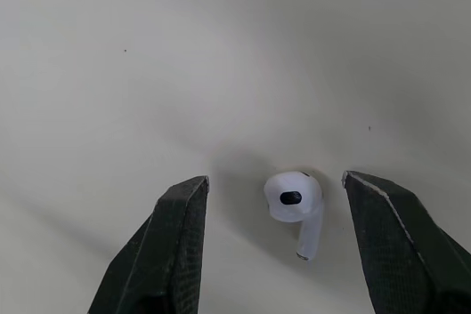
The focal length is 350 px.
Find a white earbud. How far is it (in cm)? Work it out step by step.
Pixel: (294, 194)
Opposite edges: (280, 220), (322, 209)
Apparent size = sqrt((322 - 280)^2 + (220 - 209)^2) = 43 px
Physical size ≈ 1.5 cm
Depth = focal length * physical size / apparent size = 350 * 1.5 / 43 = 12.2 cm
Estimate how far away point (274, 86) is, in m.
0.112
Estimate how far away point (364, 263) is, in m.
0.089
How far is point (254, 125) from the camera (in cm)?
11.8
